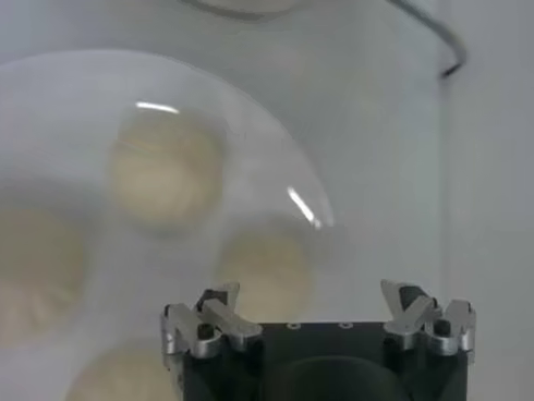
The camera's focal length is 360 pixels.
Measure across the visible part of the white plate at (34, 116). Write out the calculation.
Real span ≈ 20.0 cm
Edge pixels: (138, 53), (138, 336)
Span in the image = 336 − 53 = 283 px
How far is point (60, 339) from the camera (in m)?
0.231
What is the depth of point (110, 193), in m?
0.254
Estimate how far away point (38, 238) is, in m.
0.229
